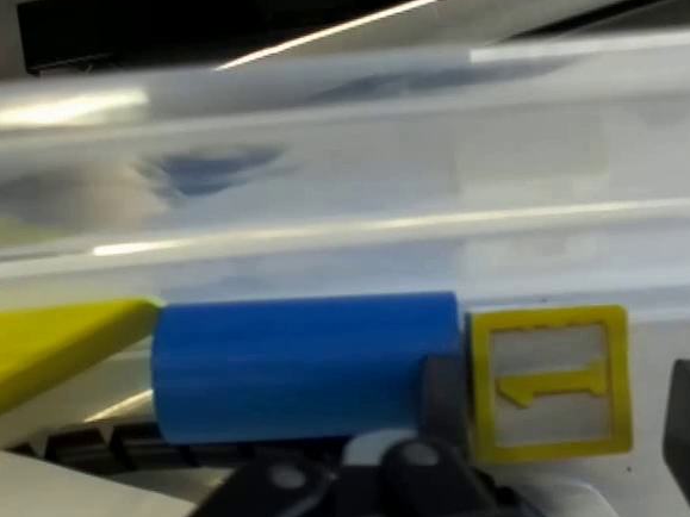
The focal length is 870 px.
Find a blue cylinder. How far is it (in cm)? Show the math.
Location: (290, 368)
Edge pixels: (153, 375), (421, 362)
Apparent span = √((421 − 153)² + (375 − 362)²) = 268 px
True span ≈ 5.1 cm
Depth = focal length × true span / apparent span = 870 × 5.1 / 268 = 16.6 cm
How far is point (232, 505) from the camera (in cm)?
11.2
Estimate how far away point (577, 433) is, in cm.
16.8
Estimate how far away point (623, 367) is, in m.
0.167
